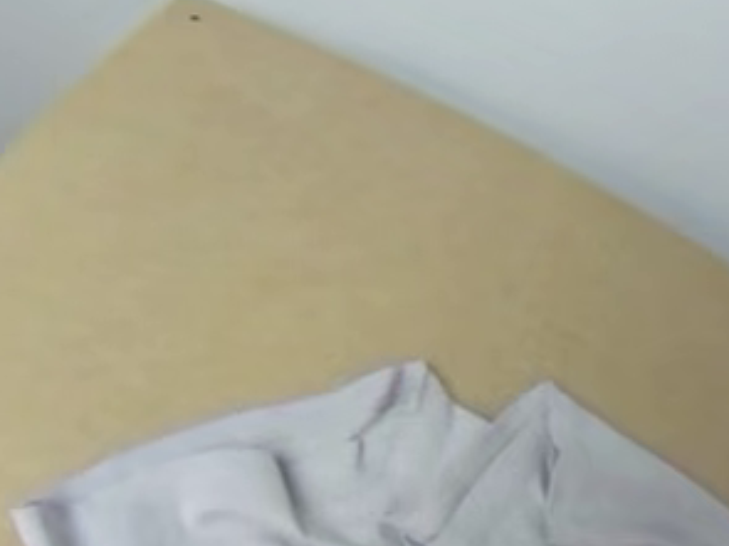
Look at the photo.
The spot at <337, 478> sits 0.37 meters from the camera.
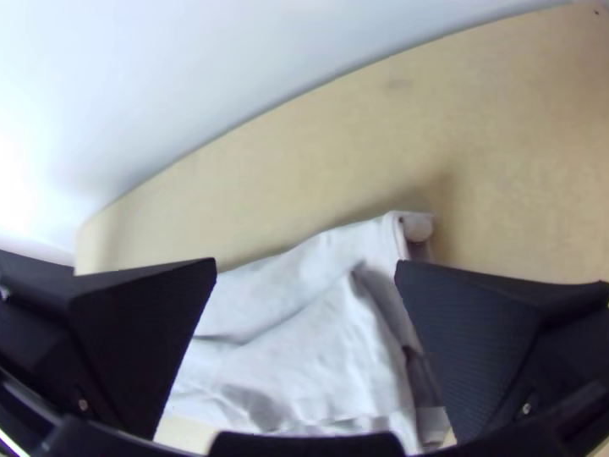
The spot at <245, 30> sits 0.25 meters from the camera.
